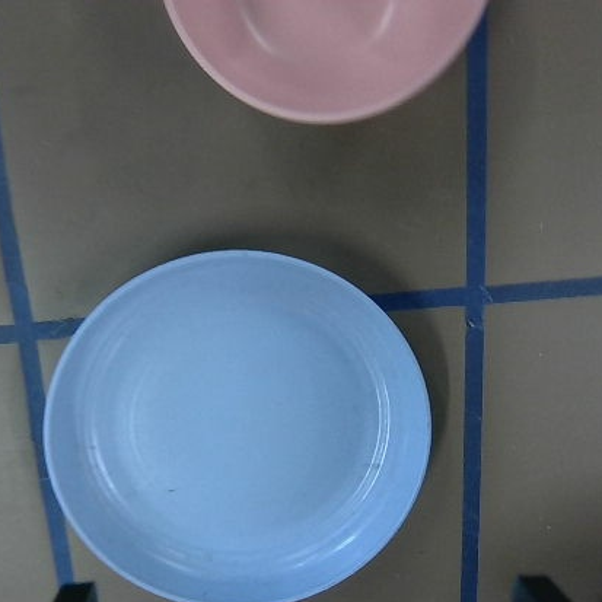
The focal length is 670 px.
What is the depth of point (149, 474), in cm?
38.0
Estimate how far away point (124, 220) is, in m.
0.34
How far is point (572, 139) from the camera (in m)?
0.34
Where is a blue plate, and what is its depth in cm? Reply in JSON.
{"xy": [236, 421], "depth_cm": 37.4}
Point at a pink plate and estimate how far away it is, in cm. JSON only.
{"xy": [317, 61], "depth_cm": 31.3}
